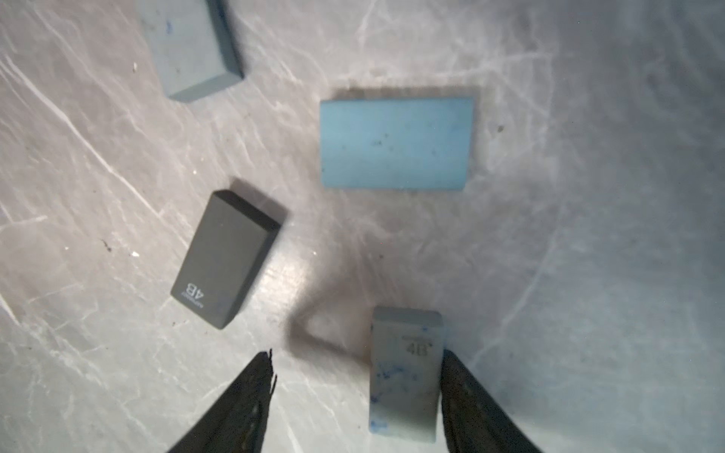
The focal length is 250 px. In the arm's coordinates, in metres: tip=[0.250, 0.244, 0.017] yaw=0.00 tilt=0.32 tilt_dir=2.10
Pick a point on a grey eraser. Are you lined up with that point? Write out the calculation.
Grey eraser: at (404, 372)
Spot straight below the gripper: (358, 353)
Gap right in the image ≈ 0.018 m
Gap up in the image ≈ 0.002 m
Image right, in the arm's axes = (cos(yaw), sin(yaw)) = (cos(0.00), sin(0.00)) = (1.000, 0.000)
Image up, in the arm's axes = (-sin(yaw), cos(yaw)) = (0.000, 1.000)
Move = gap right * image right + gap up * image up = 0.018 * (1.000, 0.000) + 0.002 * (0.000, 1.000) = (0.018, 0.002) m
New position = tip + move = (0.250, 0.244) + (0.018, 0.002) = (0.268, 0.246) m
Distance to move = sqrt(0.018^2 + 0.002^2) = 0.018 m
Lined up (within 0.02 m)? 0.018 < 0.02, so yes
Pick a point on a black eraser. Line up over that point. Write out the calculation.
Black eraser: at (225, 259)
Spot straight below the gripper: (358, 353)
Gap right in the image ≈ -0.048 m
Gap up in the image ≈ 0.037 m
Image right, in the arm's axes = (cos(yaw), sin(yaw)) = (cos(0.00), sin(0.00)) = (1.000, 0.000)
Image up, in the arm's axes = (-sin(yaw), cos(yaw)) = (0.000, 1.000)
Move = gap right * image right + gap up * image up = -0.048 * (1.000, 0.000) + 0.037 * (0.000, 1.000) = (-0.048, 0.037) m
New position = tip + move = (0.250, 0.244) + (-0.048, 0.037) = (0.202, 0.281) m
Distance to move = sqrt((-0.048)^2 + 0.037^2) = 0.061 m
Lined up already (within 0.02 m)? 0.061 >= 0.02, so no
